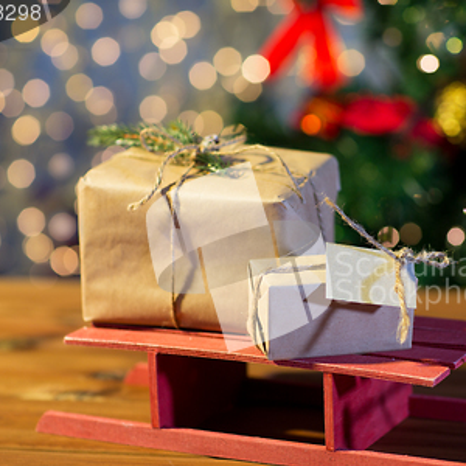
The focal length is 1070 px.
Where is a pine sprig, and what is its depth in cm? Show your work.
Pixel: (157, 142)
Opposite edges: (90, 129), (227, 160)
Apparent size = sqrt((227 - 90)^2 + (160 - 129)^2) = 140 px
Real size ≈ 9.4 cm
Depth = focal length * real size / apparent size = 1070 * 9.4 / 140 = 71.8 cm
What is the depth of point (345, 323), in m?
0.64
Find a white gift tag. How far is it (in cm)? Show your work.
Pixel: (367, 277)
Opposite edges: (326, 263), (415, 292)
Apparent size = sqrt((415 - 326)^2 + (292 - 263)^2) = 94 px
Real size ≈ 5.5 cm
Depth = focal length * real size / apparent size = 1070 * 5.5 / 94 = 62.6 cm
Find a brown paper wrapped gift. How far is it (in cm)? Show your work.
Pixel: (196, 236)
Opposite edges: (81, 271), (339, 187)
Apparent size = sqrt((339 - 81)^2 + (271 - 187)^2) = 271 px
Real size ≈ 17.0 cm
Depth = focal length * real size / apparent size = 1070 * 17.0 / 271 = 67.1 cm
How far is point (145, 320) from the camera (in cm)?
68.7
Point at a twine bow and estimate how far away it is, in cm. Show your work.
Pixel: (207, 149)
Opposite edges: (146, 149), (277, 153)
Apparent size = sqrt((277 - 146)^2 + (153 - 149)^2) = 131 px
Real size ≈ 8.6 cm
Depth = focal length * real size / apparent size = 1070 * 8.6 / 131 = 70.2 cm
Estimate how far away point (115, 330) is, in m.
0.69
